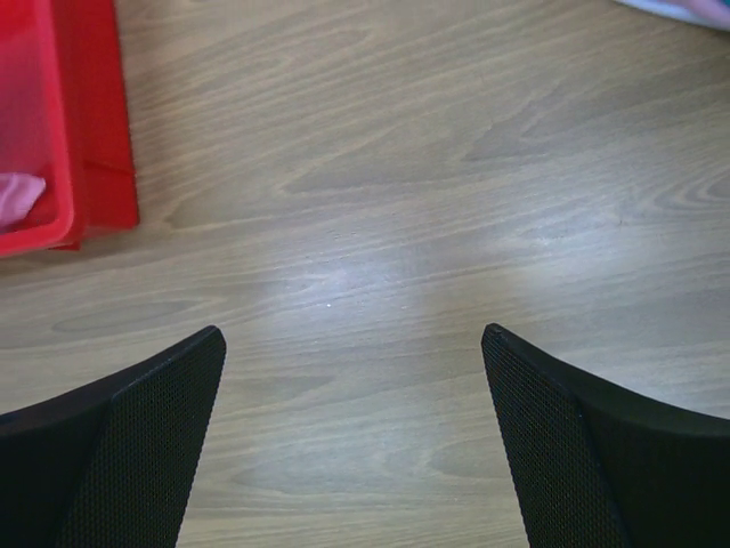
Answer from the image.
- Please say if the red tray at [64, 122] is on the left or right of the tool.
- left
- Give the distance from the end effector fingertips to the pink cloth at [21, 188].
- 0.404 metres
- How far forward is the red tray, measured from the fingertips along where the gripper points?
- 0.187 metres
